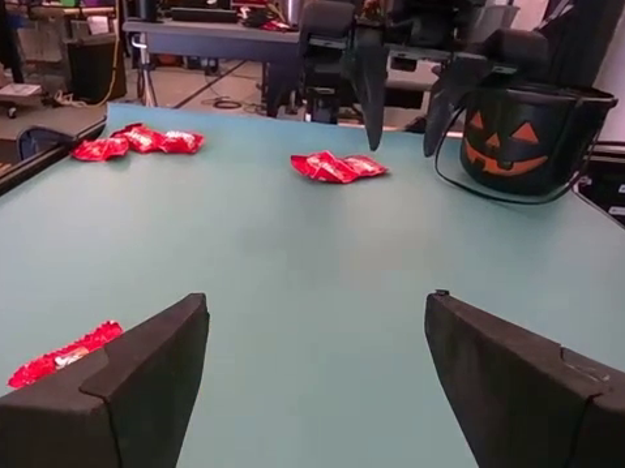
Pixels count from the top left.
(1) What's the z-distance of point (475, 436) from the camera? Tell me briefly.
Solution: Point (475, 436) sits 8.7 cm from the camera.
(2) Compute the depth of point (67, 123) in camera coordinates. Tell me briefly.
Solution: From where the picture was taken, point (67, 123) is about 315.1 cm away.
(3) Along the viewing direction, how far away is point (499, 278)? Tell me briefly.
Solution: Looking through the camera, point (499, 278) is about 41.2 cm away.
(4) distance from point (475, 436) to point (67, 123)? Tell me briefly.
Solution: The straight-line distance between point (475, 436) and point (67, 123) is 374.3 cm.
(5) Could you check which is nearer to the camera, point (24, 340) or point (396, 149)? Tell me briefly.
Solution: Of point (396, 149) and point (24, 340), the one nearer the lens is point (24, 340).
(6) Depth to point (67, 329), please. Tell me briefly.
Solution: From the lens, point (67, 329) is about 28.6 cm away.
